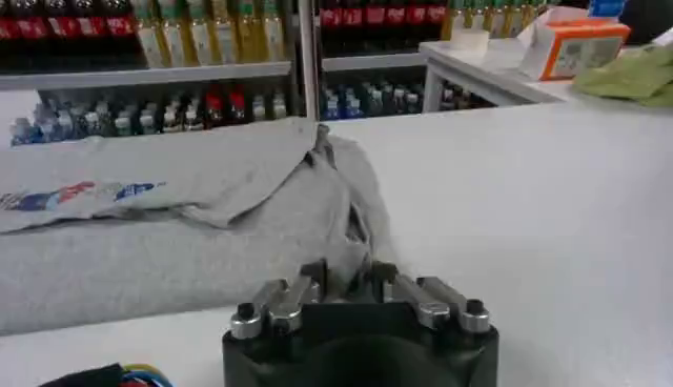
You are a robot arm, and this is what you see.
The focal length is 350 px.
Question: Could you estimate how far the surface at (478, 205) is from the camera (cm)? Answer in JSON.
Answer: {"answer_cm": 24.5}

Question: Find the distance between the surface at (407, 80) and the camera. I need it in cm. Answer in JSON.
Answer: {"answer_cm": 124.7}

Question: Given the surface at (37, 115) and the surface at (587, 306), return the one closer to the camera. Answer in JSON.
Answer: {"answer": "surface at (587, 306)"}

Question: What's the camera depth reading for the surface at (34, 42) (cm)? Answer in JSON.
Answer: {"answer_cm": 96.3}

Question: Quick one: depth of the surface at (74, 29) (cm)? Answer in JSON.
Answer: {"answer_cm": 96.2}

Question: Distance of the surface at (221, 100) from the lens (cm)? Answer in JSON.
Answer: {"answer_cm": 113.4}

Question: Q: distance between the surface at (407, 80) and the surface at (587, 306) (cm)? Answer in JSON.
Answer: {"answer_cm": 117.8}

